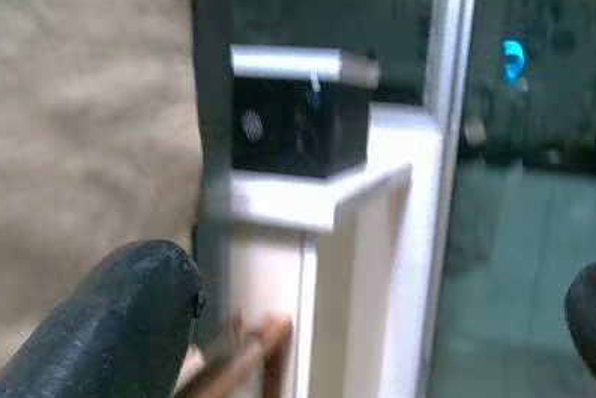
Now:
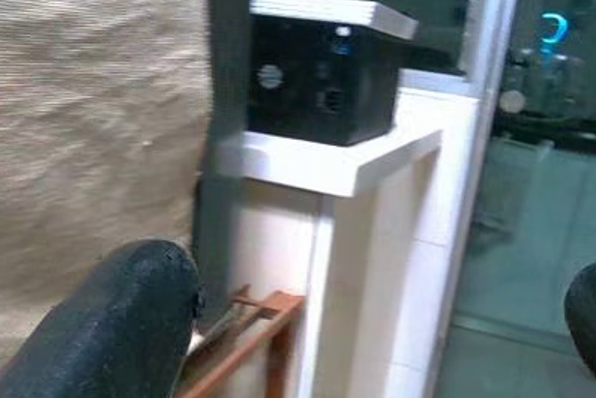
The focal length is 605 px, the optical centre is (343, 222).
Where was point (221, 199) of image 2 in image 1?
[214, 238]
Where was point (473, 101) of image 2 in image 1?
[438, 134]
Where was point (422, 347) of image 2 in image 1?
[409, 366]
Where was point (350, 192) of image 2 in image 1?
[330, 224]
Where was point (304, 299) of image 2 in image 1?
[294, 324]
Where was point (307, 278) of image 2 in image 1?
[295, 306]
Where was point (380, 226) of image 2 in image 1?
[360, 253]
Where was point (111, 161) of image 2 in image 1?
[122, 214]
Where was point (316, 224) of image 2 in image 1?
[300, 256]
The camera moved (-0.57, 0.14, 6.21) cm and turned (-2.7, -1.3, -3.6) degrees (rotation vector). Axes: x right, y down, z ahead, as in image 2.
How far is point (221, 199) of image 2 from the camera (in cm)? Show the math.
Match in image 1: (214, 238)
Lens distortion: small
Corrected for the turn = (214, 238) rotated by (2.7, 1.3, 3.6) degrees = (228, 202)
Disparity in x = 228 - 221 = 7 px, too small to triangulate
Depth: about 47.2 cm
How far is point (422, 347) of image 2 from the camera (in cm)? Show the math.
Match in image 1: (409, 366)
Lens distortion: small
Corrected for the turn = (409, 366) rotated by (2.7, 1.3, 3.6) degrees = (414, 341)
Disparity in x = 414 - 422 = -8 px, too small to triangulate
Depth: about 107.9 cm
